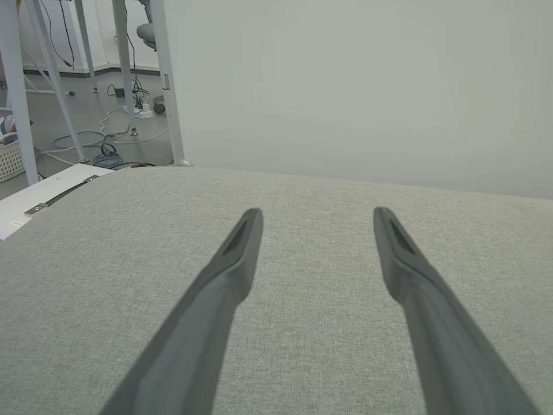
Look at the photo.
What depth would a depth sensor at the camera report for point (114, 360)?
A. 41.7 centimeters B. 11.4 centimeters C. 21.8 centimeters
C.
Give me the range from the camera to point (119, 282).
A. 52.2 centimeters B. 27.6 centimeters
B.
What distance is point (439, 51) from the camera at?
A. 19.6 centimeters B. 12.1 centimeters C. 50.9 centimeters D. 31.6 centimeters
C.
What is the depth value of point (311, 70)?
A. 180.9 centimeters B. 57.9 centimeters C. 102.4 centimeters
B.
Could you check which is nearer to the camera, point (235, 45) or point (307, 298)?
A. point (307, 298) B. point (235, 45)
A.
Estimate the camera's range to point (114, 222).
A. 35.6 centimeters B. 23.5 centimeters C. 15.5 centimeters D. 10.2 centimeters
A.
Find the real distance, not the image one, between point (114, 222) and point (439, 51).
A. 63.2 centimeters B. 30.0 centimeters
A.
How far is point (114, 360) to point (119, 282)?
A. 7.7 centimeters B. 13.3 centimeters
A.
